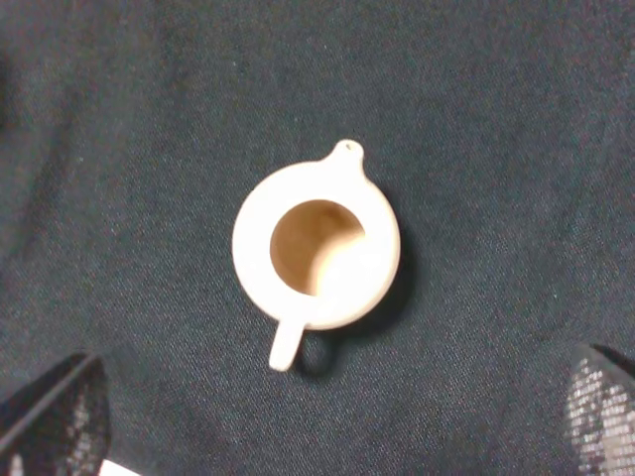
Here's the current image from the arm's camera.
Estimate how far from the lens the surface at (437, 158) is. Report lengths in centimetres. 35.2
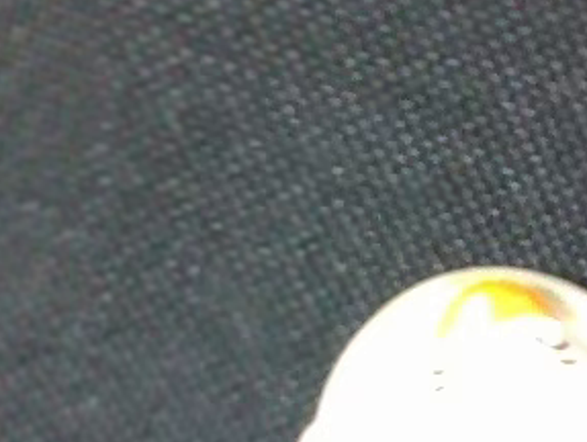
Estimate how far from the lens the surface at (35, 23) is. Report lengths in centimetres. 15.5
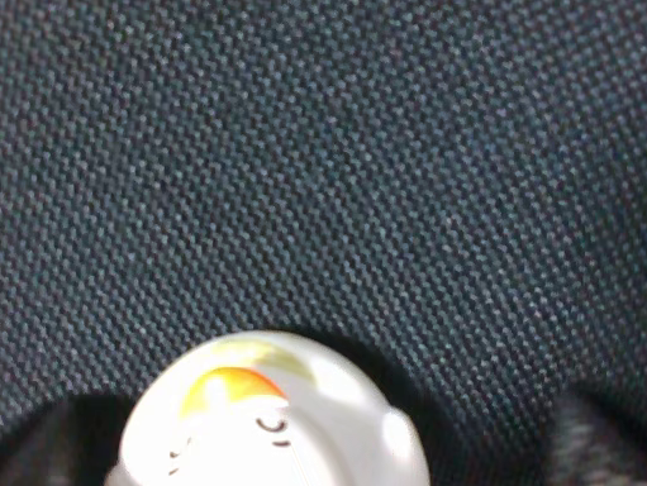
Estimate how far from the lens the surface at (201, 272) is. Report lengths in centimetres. 12.1
